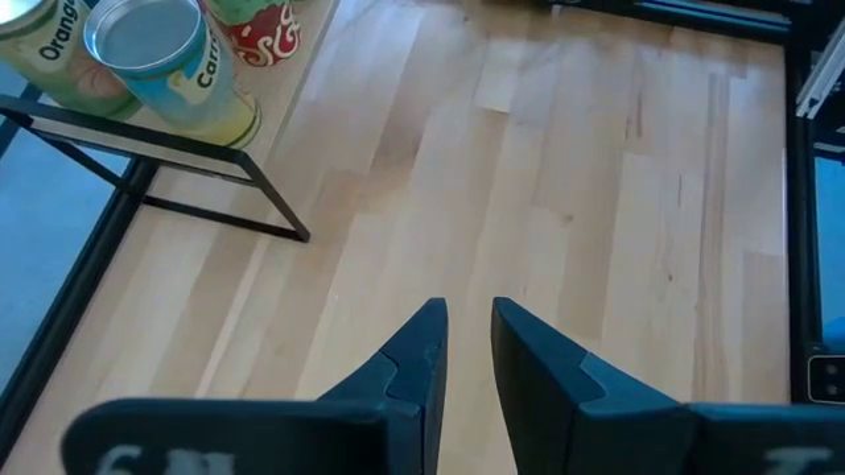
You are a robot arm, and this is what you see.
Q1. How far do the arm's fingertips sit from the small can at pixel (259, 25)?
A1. 31.6 cm, roughly.

